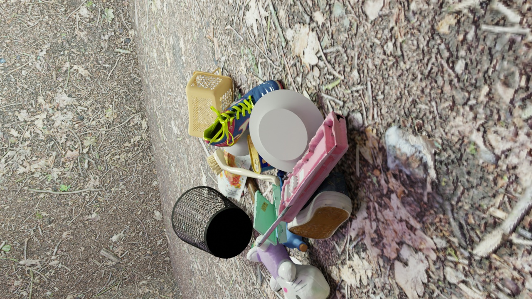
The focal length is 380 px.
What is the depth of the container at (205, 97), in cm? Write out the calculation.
Opposite edges: (202, 71), (202, 137)
Physical size across the view ≈ 20.0 cm
Apparent size = 137 - 71 = 66 px
Distance from the camera = focal length · physical size / apparent size = 380 · 20.0 / 66 = 115.2 cm
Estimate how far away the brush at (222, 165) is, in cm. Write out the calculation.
Opposite edges: (212, 154), (278, 185)
Physical size across the view ≈ 19.4 cm
Apparent size = √((278 - 212)² + (185 - 154)²) = 73 px
Distance from the camera = focal length · physical size / apparent size = 380 · 19.4 / 73 = 101.0 cm
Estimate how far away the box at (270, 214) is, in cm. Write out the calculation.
Opposite edges: (272, 184), (282, 243)
Physical size across the view ≈ 14.0 cm
Apparent size = √((282 - 272)² + (243 - 184)²) = 60 px
Distance from the camera = focal length · physical size / apparent size = 380 · 14.0 / 60 = 88.7 cm
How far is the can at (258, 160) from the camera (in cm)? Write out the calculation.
Opposite edges: (248, 135), (273, 168)
Physical size across the view ≈ 10.5 cm
Apparent size = √((273 - 248)² + (168 - 135)²) = 41 px
Distance from the camera = focal length · physical size / apparent size = 380 · 10.5 / 41 = 97.3 cm
